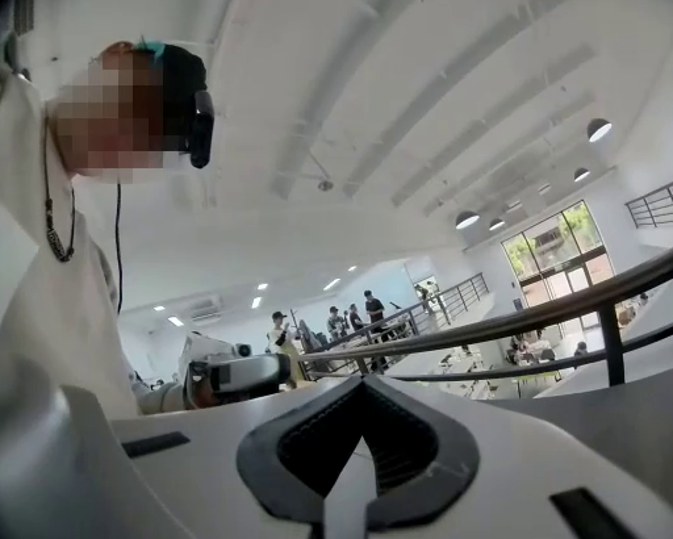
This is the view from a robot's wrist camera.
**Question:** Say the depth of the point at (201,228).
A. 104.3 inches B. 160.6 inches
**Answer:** A. 104.3 inches

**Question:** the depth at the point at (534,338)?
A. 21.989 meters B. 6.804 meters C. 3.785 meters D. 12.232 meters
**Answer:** C. 3.785 meters

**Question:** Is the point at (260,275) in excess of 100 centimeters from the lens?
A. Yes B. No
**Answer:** A. Yes

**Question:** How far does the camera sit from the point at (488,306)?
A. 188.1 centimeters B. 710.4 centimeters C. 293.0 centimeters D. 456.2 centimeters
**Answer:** D. 456.2 centimeters

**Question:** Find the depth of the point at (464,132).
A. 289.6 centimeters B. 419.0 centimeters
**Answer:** A. 289.6 centimeters

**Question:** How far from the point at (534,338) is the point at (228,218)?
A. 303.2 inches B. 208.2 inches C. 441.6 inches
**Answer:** A. 303.2 inches

